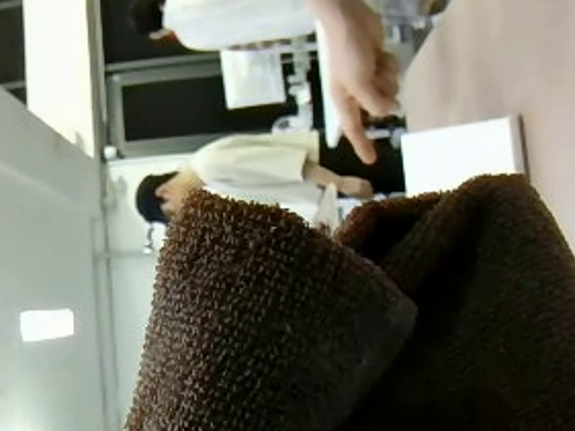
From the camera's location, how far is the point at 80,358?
16.786 feet

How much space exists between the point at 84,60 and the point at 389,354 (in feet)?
20.591

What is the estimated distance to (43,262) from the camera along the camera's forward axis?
4.629 m

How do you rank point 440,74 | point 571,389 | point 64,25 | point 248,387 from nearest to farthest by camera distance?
point 248,387 → point 571,389 → point 440,74 → point 64,25

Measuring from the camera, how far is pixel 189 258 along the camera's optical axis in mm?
122

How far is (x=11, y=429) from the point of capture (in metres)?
3.669

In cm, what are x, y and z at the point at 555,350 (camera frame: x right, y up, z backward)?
(5.3, -2.4, -13.8)

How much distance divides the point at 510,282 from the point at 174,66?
6.409 metres

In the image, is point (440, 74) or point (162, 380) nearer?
point (162, 380)

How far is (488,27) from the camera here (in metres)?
0.682

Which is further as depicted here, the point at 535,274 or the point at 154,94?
the point at 154,94

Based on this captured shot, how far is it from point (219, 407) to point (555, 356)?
0.067m

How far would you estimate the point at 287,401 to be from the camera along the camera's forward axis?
117 mm

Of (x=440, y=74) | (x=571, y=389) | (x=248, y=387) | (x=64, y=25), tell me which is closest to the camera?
(x=248, y=387)

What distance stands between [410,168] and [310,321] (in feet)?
1.884

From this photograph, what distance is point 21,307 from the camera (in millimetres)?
4117

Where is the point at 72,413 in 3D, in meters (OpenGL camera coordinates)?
(-1.424, -1.322, -4.729)

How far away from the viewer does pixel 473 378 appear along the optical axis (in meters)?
0.138

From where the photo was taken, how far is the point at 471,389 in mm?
138

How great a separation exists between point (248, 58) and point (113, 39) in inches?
77.78

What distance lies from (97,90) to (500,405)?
6359 millimetres

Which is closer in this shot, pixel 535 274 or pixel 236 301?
pixel 236 301

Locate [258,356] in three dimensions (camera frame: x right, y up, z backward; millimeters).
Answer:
(-4, -22, -116)
